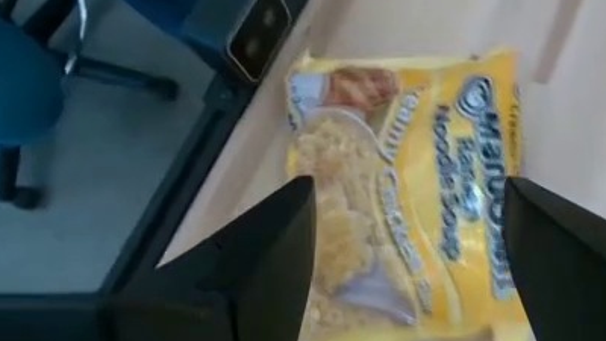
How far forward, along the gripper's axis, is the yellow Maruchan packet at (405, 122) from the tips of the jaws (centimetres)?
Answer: 11.6 centimeters.
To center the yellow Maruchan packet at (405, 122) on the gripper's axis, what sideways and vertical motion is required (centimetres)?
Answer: 0.6 centimeters right, then 2.7 centimeters down.
